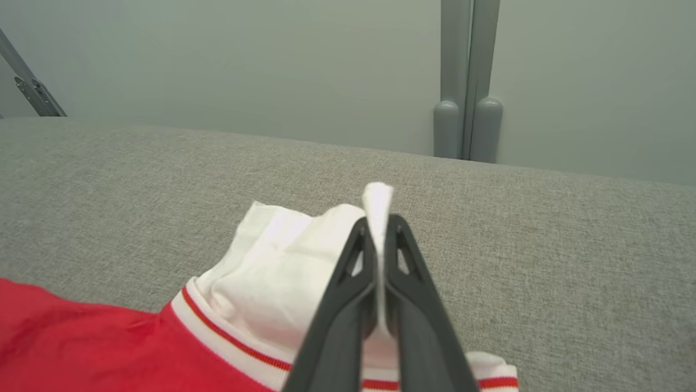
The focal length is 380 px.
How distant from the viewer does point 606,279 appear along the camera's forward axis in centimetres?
17.2

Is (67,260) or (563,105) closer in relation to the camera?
(67,260)

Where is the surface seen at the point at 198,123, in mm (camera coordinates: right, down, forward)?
(-264, -130, 677)

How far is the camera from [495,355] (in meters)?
0.15

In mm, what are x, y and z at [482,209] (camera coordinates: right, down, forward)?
(80, 8, 215)

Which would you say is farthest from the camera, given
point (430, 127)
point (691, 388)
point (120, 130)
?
point (430, 127)

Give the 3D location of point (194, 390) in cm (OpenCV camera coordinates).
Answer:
(-6.3, 8.0, 15.6)

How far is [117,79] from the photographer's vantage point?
667mm

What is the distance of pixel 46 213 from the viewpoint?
0.841 feet

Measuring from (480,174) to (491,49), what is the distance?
257 millimetres

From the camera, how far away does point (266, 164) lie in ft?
0.89

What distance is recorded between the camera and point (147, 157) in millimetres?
294

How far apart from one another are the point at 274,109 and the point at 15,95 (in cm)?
63.2

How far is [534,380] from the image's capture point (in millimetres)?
144

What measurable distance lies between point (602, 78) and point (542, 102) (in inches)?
2.68

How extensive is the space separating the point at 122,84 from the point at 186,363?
2.175 feet

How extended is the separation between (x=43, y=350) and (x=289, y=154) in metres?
0.17

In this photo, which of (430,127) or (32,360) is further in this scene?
(430,127)

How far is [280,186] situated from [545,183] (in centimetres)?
17.1

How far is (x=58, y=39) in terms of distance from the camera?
64.8 cm

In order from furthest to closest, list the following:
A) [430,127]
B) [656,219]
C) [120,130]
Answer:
1. [430,127]
2. [120,130]
3. [656,219]

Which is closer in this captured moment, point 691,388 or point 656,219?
point 691,388

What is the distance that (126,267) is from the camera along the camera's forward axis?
0.21 metres
